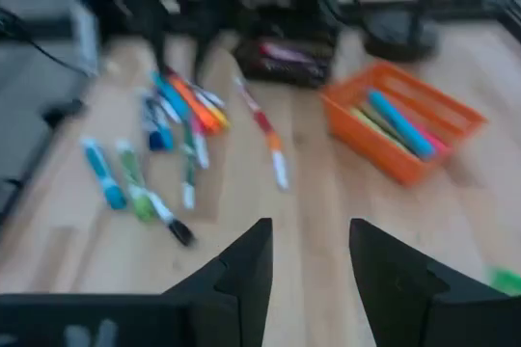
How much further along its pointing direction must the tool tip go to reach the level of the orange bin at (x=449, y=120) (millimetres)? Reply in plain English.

Along the gripper's pointing direction, the orange bin at (x=449, y=120) lies ahead of the fingertips by 272 mm.

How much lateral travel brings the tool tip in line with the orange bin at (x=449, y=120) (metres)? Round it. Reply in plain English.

Relative to the jaws, the side-to-side position of the orange bin at (x=449, y=120) is 0.19 m right.

